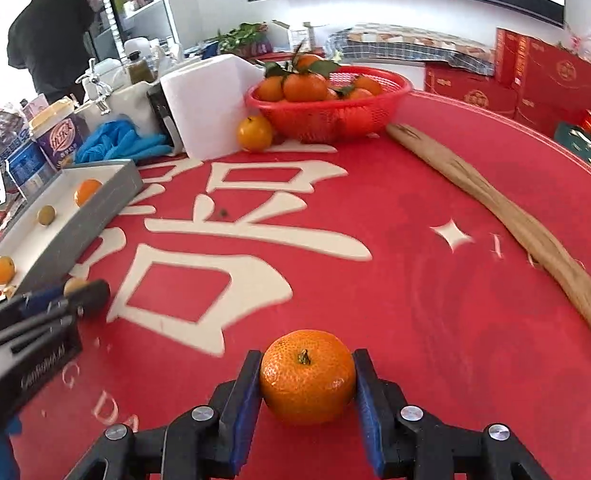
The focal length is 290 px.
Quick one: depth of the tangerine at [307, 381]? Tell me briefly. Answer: It's 8.7 centimetres away.
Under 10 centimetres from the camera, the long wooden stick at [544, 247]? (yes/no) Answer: No.
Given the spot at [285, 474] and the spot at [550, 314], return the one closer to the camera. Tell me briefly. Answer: Should be the spot at [285, 474].
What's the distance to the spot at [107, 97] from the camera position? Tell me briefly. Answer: Approximately 29.7 centimetres.
